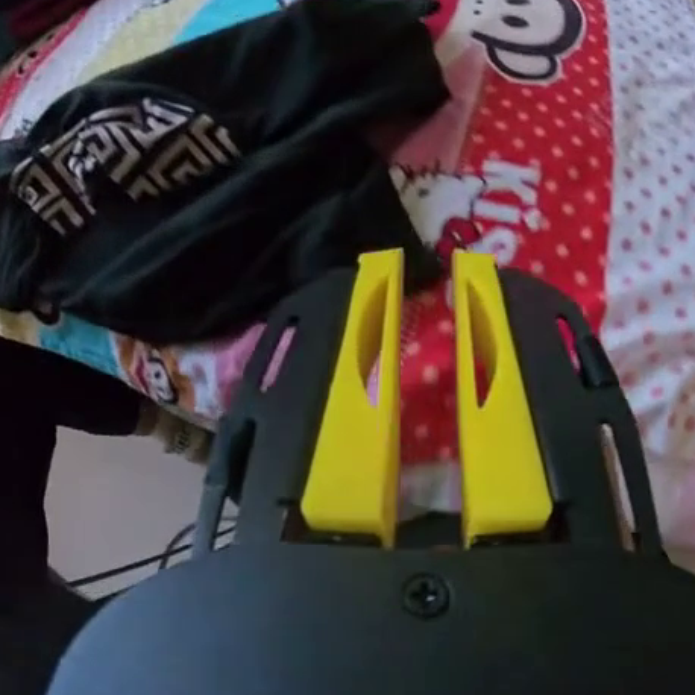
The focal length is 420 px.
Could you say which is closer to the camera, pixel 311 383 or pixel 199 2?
pixel 311 383

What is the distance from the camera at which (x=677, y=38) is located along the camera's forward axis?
0.716 ft

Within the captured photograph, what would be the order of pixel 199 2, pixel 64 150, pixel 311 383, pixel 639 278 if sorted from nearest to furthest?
pixel 311 383, pixel 639 278, pixel 64 150, pixel 199 2

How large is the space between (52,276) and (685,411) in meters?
0.395

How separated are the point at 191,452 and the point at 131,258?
0.591 metres

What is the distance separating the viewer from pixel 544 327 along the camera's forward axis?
0.282 ft

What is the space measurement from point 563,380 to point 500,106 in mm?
230

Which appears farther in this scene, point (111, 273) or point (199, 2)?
point (199, 2)

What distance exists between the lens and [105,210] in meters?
0.256

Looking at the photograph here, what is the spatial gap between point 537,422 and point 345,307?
0.049 meters

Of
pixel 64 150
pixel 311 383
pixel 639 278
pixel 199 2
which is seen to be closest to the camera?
pixel 311 383

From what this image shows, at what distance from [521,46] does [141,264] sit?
11.98 inches

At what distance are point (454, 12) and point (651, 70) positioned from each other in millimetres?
169

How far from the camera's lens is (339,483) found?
69mm

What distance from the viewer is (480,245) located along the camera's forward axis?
0.208 metres

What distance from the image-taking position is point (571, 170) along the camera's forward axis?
0.691ft

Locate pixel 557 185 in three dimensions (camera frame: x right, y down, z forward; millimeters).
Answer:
(119, -90, 210)

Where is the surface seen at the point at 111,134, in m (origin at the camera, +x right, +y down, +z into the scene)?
(-0.150, -0.121, 0.220)

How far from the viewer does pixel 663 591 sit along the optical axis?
4.3cm

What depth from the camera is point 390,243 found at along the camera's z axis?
0.209 meters

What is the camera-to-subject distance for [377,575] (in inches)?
2.08

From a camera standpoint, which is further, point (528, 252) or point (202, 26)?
point (202, 26)

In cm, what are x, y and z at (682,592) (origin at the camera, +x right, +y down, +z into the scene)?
(4.4, 3.7, 4.3)
